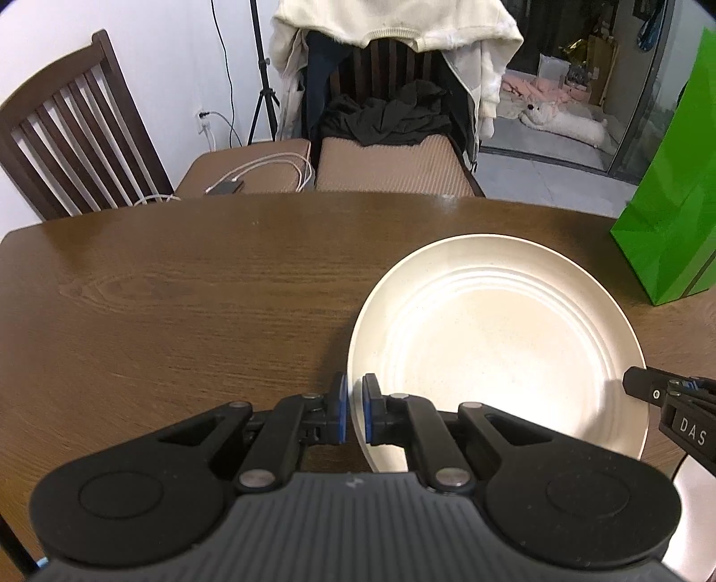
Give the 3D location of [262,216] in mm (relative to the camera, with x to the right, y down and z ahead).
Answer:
(-92, -80, 307)

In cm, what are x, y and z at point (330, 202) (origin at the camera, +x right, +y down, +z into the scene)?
(-2.5, -9.5, 31.7)

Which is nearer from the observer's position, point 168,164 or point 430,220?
point 430,220

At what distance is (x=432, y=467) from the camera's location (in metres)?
0.062

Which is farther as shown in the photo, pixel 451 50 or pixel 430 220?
pixel 451 50

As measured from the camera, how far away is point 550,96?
6.983ft

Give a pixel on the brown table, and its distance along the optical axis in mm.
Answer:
(179, 291), 261 mm

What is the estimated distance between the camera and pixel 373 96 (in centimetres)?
86.2

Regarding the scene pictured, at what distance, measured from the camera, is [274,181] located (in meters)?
0.760

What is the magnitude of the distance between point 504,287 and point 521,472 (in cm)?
18.8

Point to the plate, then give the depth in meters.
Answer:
[492, 340], 0.209 meters

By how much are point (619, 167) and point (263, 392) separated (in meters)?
2.466

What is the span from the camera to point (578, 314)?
0.207 metres

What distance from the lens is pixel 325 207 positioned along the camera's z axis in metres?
0.311

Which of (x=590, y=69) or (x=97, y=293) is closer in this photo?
(x=97, y=293)

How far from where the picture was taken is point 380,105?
2.723ft

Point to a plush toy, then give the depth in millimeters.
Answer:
[561,121], 1805 millimeters

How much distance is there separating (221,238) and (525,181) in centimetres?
171.9

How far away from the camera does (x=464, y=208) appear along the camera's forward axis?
1.022 feet

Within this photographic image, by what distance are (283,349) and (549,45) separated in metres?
3.781
